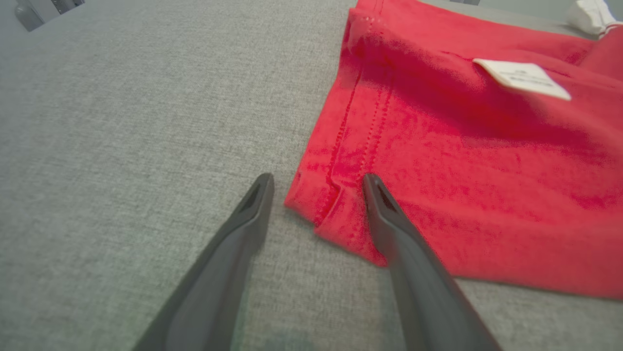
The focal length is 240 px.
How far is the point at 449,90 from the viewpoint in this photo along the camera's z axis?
11.0 centimetres

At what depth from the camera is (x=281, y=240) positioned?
8.7 centimetres

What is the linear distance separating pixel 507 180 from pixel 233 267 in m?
0.112

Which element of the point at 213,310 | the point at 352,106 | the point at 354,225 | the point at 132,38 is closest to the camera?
the point at 213,310

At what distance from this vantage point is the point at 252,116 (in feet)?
0.397

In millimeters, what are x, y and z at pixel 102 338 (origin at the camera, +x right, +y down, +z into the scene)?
(-66, 55, 69)

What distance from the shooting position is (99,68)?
0.480 feet

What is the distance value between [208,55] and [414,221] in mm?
156

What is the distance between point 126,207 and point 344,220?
0.283 ft

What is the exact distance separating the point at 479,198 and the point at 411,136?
38 millimetres

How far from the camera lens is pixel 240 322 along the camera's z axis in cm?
7.3

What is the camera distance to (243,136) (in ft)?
0.373

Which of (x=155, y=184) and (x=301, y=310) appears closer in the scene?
(x=301, y=310)

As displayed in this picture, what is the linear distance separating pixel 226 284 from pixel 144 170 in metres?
0.070

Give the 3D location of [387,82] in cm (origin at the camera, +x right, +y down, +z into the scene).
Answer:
(3.8, -4.2, 12.1)

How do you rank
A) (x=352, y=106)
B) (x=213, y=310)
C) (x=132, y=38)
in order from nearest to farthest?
(x=213, y=310) < (x=352, y=106) < (x=132, y=38)

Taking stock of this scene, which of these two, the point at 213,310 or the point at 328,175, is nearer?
the point at 213,310

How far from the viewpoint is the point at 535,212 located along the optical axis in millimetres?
91

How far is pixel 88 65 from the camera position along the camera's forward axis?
0.150 metres

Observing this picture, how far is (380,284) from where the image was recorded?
3.13 inches

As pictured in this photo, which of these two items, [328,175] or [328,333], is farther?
[328,175]

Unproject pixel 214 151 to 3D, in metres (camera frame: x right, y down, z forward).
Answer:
(-0.045, -0.006, 0.108)

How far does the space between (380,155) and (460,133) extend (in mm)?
41
